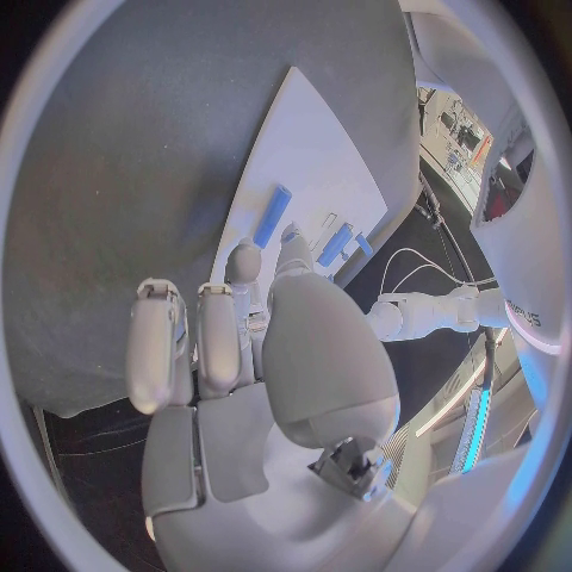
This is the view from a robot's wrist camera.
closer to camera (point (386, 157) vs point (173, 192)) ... Point (173, 192).
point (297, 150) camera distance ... 10.9 centimeters.
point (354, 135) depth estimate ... 12.4 centimeters.
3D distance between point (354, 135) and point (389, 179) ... 16.3 centimeters.
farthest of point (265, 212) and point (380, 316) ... Point (380, 316).
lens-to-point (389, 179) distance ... 22.6 centimeters.
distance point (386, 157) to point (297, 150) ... 17.2 centimeters.
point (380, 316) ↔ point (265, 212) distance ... 39.5 centimeters.
